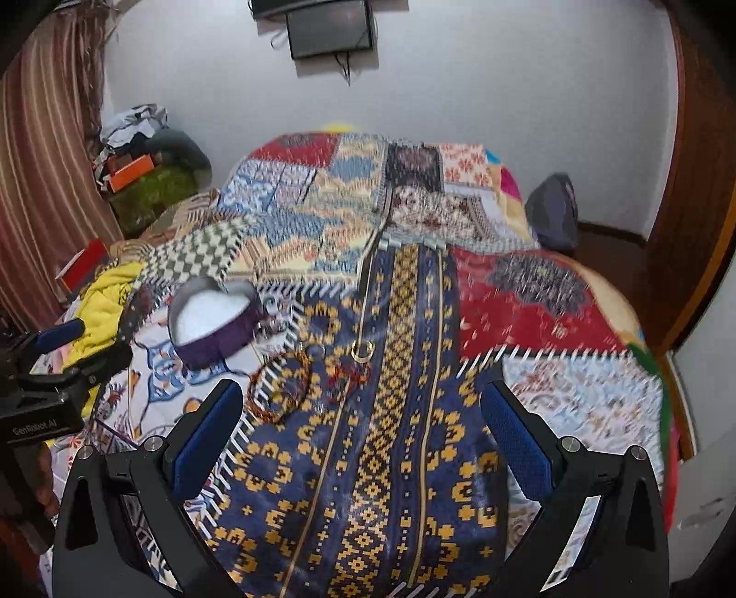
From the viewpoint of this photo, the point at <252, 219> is 386 millimeters away.
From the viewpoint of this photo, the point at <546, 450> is 61 millimeters away.
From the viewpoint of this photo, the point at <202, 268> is 333 millimeters away.
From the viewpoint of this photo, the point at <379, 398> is 209 millimeters away.
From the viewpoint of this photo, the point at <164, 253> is 415 millimeters away.
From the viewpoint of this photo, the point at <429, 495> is 131 millimeters away.
